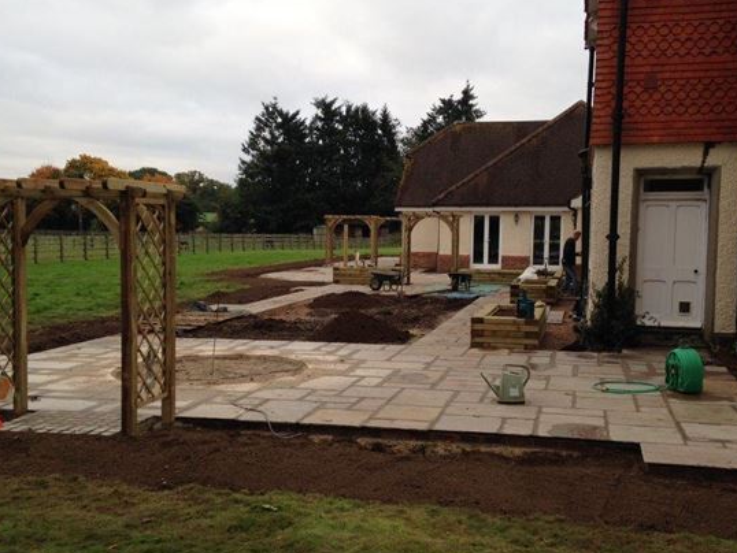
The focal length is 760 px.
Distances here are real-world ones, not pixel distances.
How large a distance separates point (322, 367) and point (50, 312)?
24.9 ft

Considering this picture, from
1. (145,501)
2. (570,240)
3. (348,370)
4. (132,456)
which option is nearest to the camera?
(145,501)

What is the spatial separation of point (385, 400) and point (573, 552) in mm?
3496

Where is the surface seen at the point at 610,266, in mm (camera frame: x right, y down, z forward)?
(3239, -137, 10079)

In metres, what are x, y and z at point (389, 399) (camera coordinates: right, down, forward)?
(0.21, 1.19, 7.35)

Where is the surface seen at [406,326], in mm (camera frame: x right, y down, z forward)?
(655, 865, 13147)

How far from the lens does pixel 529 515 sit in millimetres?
4483

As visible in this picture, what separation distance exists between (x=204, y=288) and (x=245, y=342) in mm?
9937

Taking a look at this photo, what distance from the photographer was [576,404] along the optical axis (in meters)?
7.04

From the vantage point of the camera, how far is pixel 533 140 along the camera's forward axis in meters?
29.2

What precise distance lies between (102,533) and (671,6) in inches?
366

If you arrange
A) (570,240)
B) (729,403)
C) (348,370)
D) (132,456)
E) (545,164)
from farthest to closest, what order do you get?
(545,164), (570,240), (348,370), (729,403), (132,456)

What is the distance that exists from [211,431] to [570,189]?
2201cm

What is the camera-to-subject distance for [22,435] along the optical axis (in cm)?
622

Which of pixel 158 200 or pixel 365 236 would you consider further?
pixel 365 236

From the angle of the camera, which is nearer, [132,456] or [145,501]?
[145,501]

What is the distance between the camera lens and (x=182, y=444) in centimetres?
598

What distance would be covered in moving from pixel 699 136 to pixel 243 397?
6.79 meters

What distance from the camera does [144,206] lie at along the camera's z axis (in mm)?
6200

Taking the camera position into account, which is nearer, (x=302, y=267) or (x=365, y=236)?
(x=302, y=267)

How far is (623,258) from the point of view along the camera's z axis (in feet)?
33.9

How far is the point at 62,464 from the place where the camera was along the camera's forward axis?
5.52 metres

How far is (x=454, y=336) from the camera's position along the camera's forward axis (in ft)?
38.6
